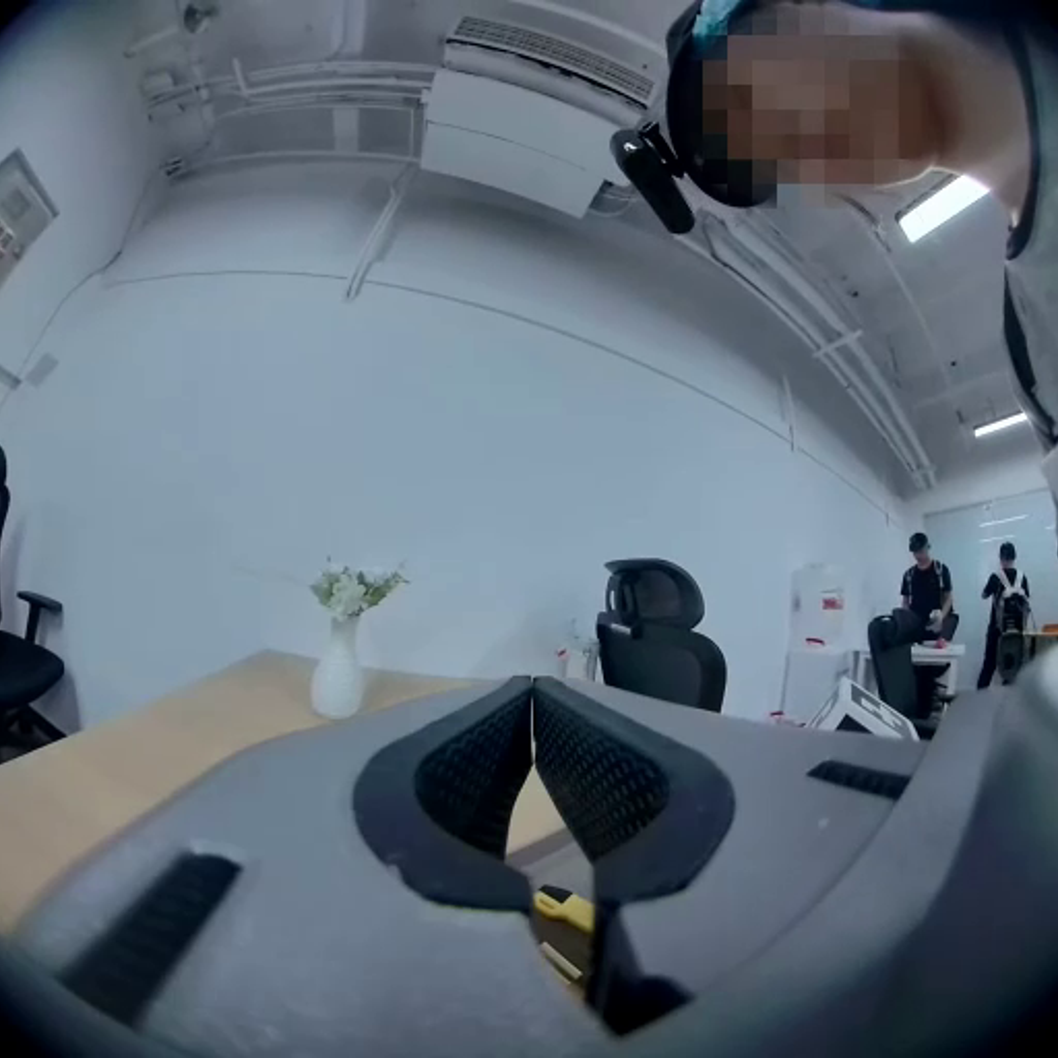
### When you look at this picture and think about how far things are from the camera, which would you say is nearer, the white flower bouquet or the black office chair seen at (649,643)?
The white flower bouquet

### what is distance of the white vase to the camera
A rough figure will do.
50 centimetres

